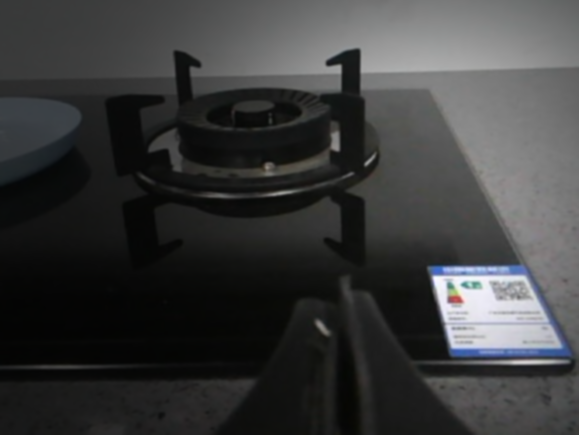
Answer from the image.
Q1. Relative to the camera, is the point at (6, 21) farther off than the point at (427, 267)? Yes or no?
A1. yes

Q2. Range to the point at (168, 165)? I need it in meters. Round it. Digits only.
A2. 0.41

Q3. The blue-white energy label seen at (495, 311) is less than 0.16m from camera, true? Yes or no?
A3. no

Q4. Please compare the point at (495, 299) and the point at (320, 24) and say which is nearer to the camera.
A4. point at (495, 299)

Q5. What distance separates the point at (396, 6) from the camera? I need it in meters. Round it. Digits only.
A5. 0.68

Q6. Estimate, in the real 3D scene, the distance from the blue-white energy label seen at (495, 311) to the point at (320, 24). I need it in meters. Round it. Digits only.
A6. 0.51

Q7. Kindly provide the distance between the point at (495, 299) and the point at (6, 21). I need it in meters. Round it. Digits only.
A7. 0.65

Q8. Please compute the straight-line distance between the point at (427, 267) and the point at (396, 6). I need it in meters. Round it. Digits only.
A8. 0.47

